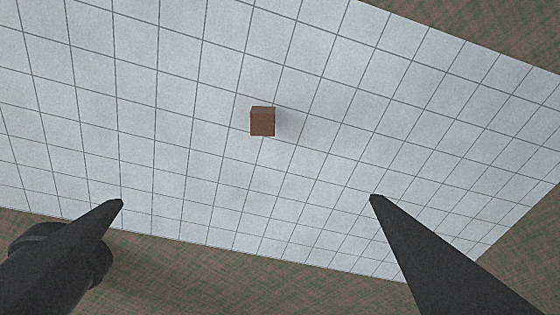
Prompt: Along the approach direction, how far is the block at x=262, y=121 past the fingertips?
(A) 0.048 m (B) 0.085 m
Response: B

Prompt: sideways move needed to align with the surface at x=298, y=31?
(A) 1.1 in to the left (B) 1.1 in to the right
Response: B

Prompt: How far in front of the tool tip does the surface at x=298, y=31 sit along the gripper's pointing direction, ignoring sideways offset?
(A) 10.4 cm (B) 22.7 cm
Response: A

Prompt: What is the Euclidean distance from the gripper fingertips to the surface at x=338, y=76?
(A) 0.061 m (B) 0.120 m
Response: B

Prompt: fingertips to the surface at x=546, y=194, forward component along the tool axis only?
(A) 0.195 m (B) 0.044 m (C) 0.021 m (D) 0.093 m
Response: D

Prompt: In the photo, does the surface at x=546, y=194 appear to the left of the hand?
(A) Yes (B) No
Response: B

